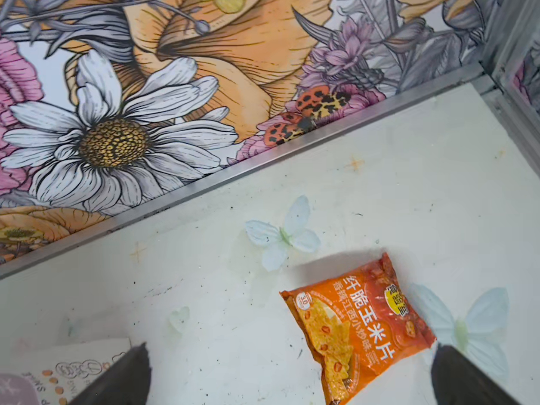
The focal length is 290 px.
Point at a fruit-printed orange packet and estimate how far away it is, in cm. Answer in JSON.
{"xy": [363, 328], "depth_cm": 32.2}
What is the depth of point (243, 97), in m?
0.39
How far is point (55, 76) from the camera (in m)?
0.30
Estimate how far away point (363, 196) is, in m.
0.41
